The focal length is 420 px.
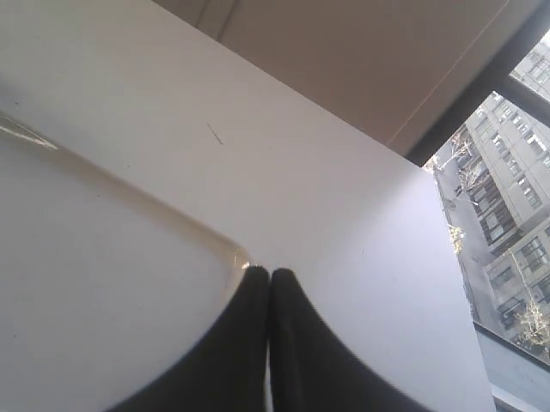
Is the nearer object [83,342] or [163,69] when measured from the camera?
[83,342]

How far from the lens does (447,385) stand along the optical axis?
1.155ft

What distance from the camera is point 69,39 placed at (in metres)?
0.504

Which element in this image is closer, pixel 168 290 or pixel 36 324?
pixel 36 324

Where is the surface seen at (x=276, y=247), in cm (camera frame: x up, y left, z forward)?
(-5.5, -0.2, 38.5)

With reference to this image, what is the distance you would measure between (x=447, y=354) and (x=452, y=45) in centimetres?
61.8

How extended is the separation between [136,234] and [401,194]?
408 mm

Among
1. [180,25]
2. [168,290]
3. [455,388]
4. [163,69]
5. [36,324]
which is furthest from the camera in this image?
[180,25]

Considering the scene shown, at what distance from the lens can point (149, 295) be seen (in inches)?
11.24

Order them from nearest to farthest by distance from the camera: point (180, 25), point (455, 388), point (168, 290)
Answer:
point (168, 290), point (455, 388), point (180, 25)

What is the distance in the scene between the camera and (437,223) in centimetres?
59.0

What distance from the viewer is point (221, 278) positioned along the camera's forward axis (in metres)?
0.326

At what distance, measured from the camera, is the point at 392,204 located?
0.568m

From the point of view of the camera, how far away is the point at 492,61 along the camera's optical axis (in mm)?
815

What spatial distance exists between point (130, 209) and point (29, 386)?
0.149 meters

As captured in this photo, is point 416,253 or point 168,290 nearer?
point 168,290

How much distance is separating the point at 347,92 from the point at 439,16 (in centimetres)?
20.9

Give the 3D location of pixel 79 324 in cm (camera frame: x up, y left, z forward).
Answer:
(-8.0, 11.3, 24.9)

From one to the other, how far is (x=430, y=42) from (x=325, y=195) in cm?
47.3

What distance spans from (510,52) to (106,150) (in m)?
0.763

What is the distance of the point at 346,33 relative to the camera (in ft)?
2.611

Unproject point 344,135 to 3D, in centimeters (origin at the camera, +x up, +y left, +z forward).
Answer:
(8.5, -11.3, 68.2)

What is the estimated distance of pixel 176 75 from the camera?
0.565 metres
